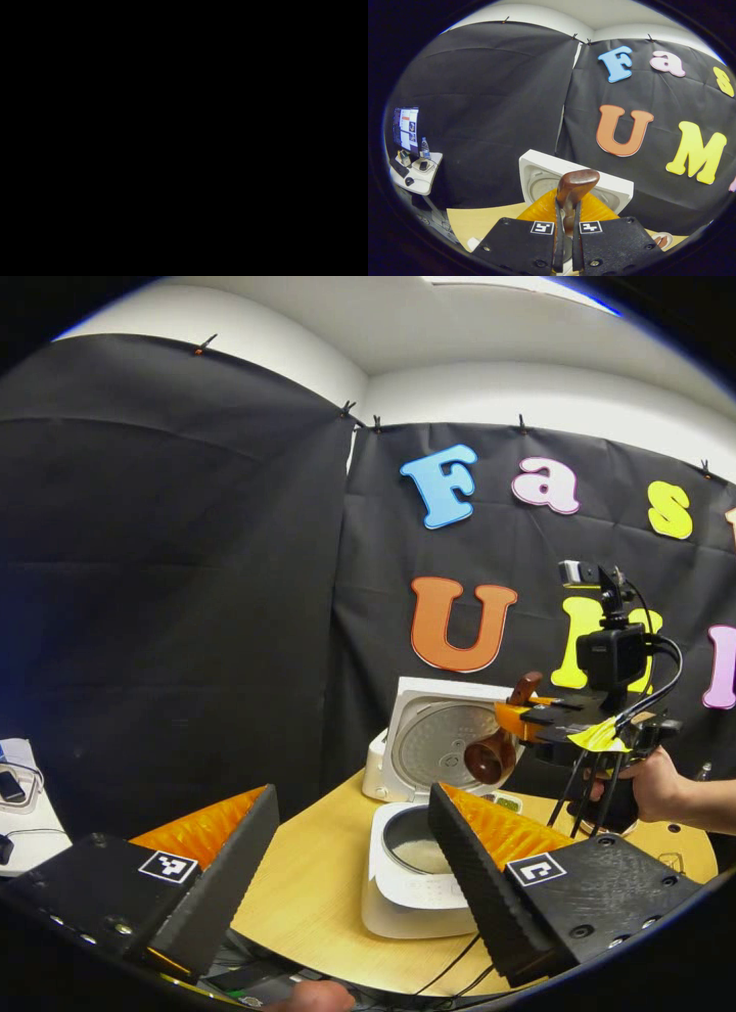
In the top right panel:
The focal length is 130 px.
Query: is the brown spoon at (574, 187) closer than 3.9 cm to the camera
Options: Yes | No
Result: No
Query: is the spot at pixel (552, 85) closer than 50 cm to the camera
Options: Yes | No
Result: No
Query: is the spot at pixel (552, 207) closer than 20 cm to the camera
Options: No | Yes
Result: Yes
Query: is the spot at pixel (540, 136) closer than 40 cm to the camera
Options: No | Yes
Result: No
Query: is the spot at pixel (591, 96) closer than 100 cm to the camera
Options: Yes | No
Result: Yes
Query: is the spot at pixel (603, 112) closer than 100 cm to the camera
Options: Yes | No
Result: Yes
